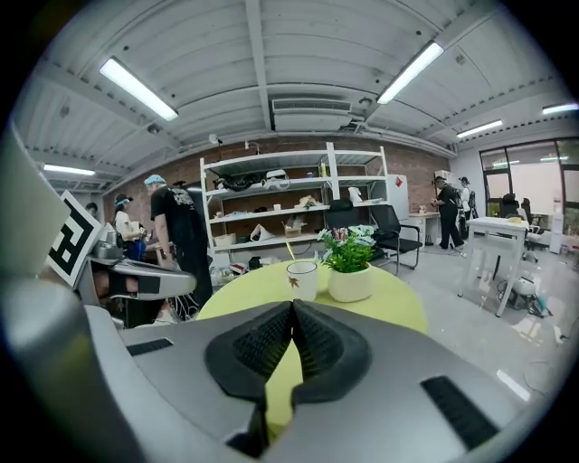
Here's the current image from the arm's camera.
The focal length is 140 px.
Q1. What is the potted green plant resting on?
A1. The potted plant is on the round table.

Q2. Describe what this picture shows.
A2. A gripper points toward a round yellow-green table in a busy workshop, with shelves, chairs and several people in the background.

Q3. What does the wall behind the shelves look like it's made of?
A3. Brick

Q4. Say which is nearer to the lens: the spot at [403, 189] or the spot @ [300, 279].
A4. spot @ [300, 279]

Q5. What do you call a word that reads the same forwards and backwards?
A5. A word that reads the same both ways is called a palindrome.

